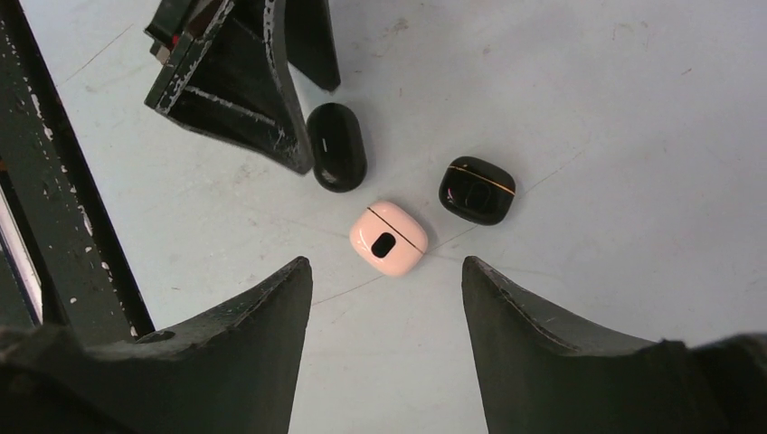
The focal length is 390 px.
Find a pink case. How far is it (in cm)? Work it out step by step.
Location: (384, 219)
Edges: (360, 216), (417, 261)
Apparent size = √((417 − 360)² + (261 − 216)²) = 73 px
Physical size ≈ 5.1 cm
Distance = focal length × physical size ÷ apparent size = 390 × 5.1 ÷ 73 = 27.2 cm
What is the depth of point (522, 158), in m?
0.306
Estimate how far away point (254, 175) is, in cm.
29.8
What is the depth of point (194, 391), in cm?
6.2
